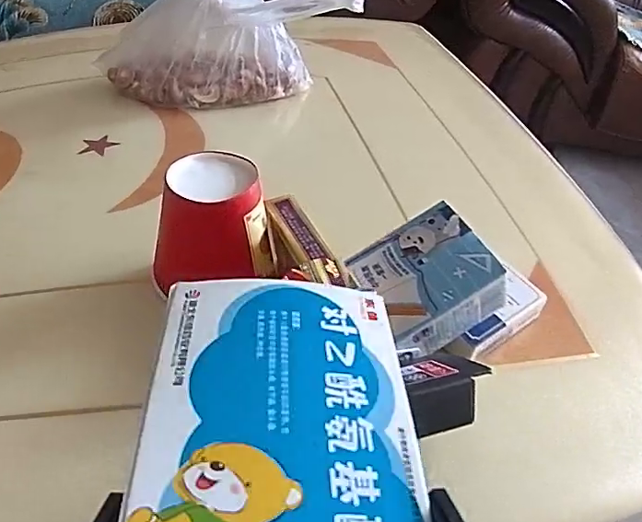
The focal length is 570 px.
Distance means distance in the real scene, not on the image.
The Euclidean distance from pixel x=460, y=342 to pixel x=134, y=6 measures 105 centimetres.
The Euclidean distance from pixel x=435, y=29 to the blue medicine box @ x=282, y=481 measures 150 centimetres.
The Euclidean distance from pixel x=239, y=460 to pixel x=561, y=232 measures 44 centimetres.
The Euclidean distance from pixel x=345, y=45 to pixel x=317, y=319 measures 67 centimetres.
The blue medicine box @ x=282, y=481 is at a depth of 10 centimetres.
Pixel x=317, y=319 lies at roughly 15 centimetres from the camera.
